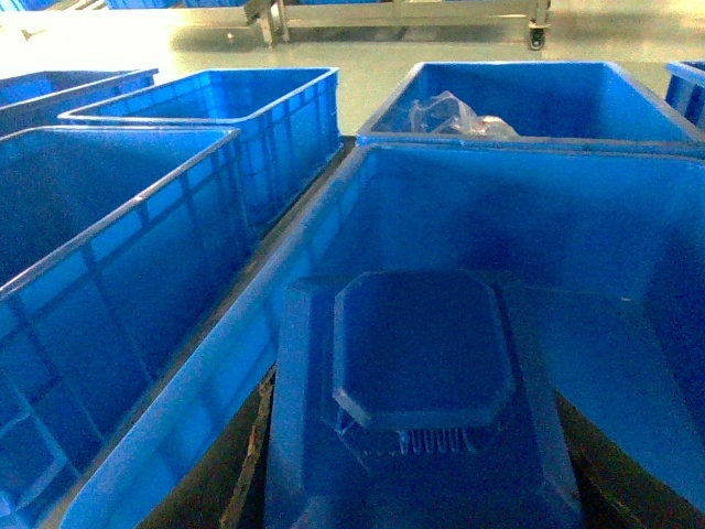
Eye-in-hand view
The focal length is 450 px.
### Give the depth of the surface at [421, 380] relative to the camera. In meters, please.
The depth is 0.06m.

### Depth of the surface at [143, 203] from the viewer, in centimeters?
Looks like 39cm.

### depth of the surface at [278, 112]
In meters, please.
0.67m.

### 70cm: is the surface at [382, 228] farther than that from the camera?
No.

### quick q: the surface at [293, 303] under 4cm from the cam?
No.

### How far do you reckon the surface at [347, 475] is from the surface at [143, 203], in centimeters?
Somewhere around 39cm.

